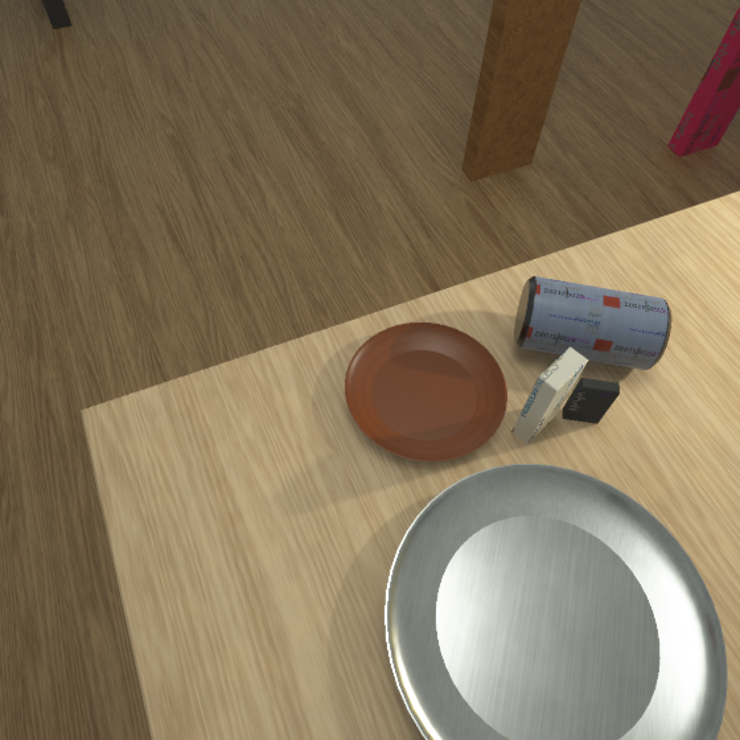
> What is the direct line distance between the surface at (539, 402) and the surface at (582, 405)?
around 6 cm
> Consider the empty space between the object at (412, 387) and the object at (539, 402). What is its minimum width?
around 1 cm
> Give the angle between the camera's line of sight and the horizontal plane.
around 57 deg
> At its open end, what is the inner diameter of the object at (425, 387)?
around 14 cm
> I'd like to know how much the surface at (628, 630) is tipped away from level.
around 0 deg
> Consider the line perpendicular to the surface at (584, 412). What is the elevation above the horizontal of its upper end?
around 0 deg
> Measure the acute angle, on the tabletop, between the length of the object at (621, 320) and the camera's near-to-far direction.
around 81 deg
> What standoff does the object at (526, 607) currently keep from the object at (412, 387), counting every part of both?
around 2 cm
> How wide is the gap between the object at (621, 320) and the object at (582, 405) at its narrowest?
around 4 cm
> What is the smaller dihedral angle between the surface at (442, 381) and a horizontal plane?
around 0 deg
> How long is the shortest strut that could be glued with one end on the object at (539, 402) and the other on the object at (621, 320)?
around 4 cm
